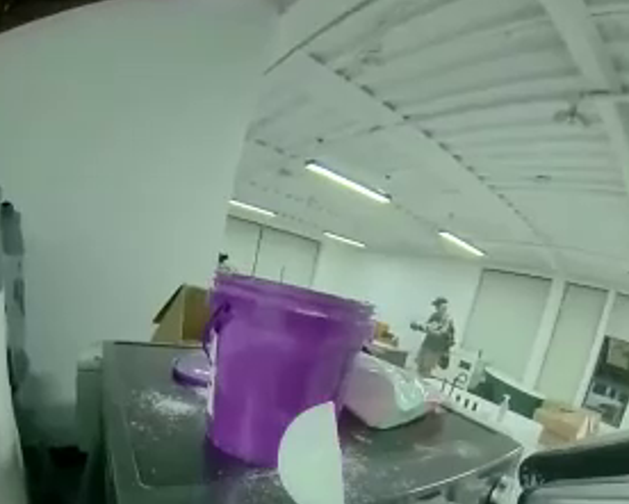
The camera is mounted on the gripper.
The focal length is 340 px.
| the surface at (388, 304) to the thin white scoop located at (313, 457) depth separation | 540 centimeters. |
| the surface at (96, 306) distance from lens | 142 centimeters. |
| the surface at (584, 461) vs the surface at (616, 498) closest | The surface at (616, 498). |
| camera range to the surface at (128, 249) | 151 centimeters. |
| the surface at (51, 498) depth | 92 centimeters. |
| depth of the surface at (292, 274) | 574 centimeters. |
| the surface at (292, 274) ↔ the thin white scoop located at (313, 457) distance | 565 centimeters. |
